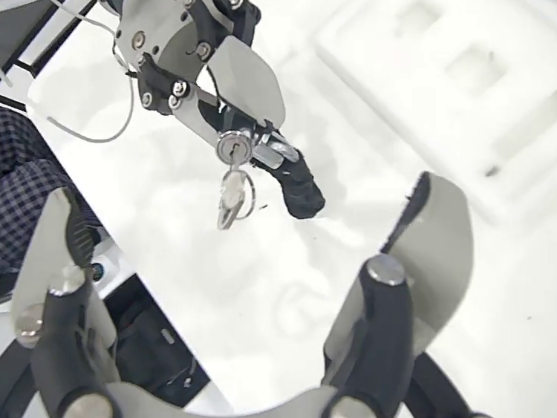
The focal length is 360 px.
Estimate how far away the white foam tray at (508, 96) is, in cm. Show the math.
Actual size ≈ 21.7 cm
Edge pixels: (415, 148), (551, 1)
Apparent size = √((551 - 415)² + (148 - 1)²) = 200 px
Depth = focal length × actual size / apparent size = 360 × 21.7 / 200 = 39.1 cm
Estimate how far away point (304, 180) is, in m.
0.209
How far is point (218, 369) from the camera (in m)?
0.470
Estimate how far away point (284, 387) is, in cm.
43.9
